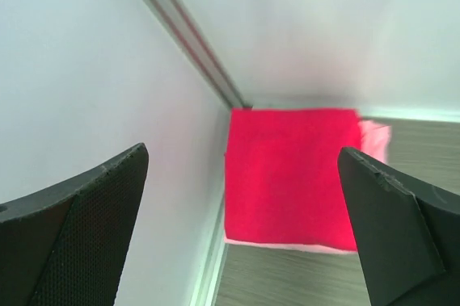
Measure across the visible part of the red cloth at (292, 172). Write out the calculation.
Real span ≈ 21.5 cm
Opposite edges: (289, 243), (295, 109)
Apparent span = √((295 - 289)² + (243 - 109)²) = 134 px
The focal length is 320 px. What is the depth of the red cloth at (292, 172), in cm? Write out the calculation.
Depth = focal length · real span / apparent span = 320 · 21.5 / 134 = 51.3 cm
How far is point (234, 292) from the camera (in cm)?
46.4
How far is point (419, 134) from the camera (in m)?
0.487
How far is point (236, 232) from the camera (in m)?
0.477
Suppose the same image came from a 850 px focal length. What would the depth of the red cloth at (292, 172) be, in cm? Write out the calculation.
Depth = focal length · real span / apparent span = 850 · 21.5 / 134 = 136.4 cm
